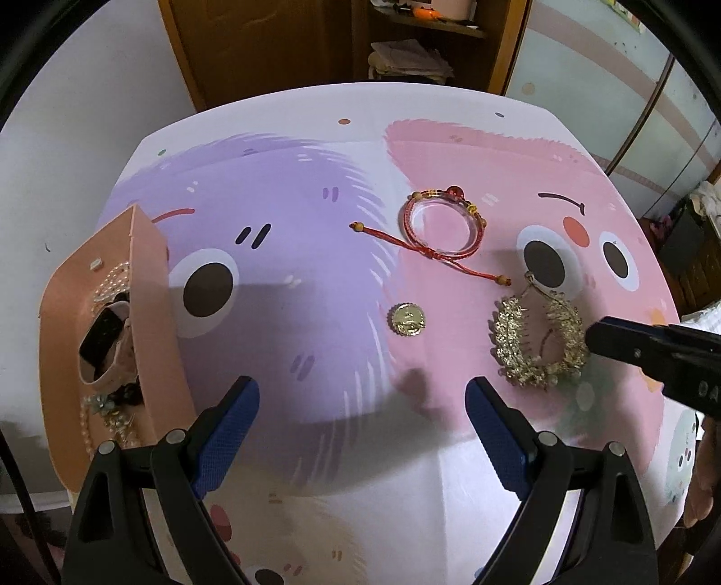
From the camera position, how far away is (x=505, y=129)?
25.3cm

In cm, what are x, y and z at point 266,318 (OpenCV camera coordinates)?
(-5.5, 0.8, 16.1)

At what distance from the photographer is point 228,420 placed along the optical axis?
83 millimetres

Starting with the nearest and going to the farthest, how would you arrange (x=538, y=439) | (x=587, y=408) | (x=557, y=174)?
(x=538, y=439) → (x=587, y=408) → (x=557, y=174)

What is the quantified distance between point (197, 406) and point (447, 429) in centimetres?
14.5

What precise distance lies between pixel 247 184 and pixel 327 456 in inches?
8.36

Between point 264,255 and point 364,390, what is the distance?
0.356 feet

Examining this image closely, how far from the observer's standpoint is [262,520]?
11.4 cm

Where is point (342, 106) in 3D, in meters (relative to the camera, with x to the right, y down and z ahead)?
(-0.018, -0.227, 0.257)

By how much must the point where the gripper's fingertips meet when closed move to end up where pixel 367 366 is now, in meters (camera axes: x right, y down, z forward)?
(0.005, -0.001, 0.019)

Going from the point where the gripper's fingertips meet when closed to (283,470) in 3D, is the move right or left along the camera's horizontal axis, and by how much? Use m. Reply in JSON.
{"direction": "left", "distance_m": 0.040}

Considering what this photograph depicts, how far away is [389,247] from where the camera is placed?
0.18 m

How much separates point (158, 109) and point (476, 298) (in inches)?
54.02

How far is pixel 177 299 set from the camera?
16.6 centimetres

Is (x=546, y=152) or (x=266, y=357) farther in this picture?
(x=546, y=152)

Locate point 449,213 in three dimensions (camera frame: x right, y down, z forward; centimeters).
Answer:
(6.9, -6.9, 19.2)

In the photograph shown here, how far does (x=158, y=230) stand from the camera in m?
0.19

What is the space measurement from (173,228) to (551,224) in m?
0.33

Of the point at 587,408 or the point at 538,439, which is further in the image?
the point at 587,408

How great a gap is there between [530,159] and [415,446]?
0.30 m

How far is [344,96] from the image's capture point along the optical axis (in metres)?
0.27

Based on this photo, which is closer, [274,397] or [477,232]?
[274,397]

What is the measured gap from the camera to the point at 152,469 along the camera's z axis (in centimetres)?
5.1

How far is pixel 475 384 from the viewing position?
10.3 cm

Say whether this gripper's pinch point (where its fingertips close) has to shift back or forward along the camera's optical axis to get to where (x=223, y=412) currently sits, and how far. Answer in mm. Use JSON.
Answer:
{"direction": "back", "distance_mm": 48}

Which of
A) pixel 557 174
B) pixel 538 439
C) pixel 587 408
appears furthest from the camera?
pixel 557 174

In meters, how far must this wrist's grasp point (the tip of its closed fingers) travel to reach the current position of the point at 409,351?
0.04
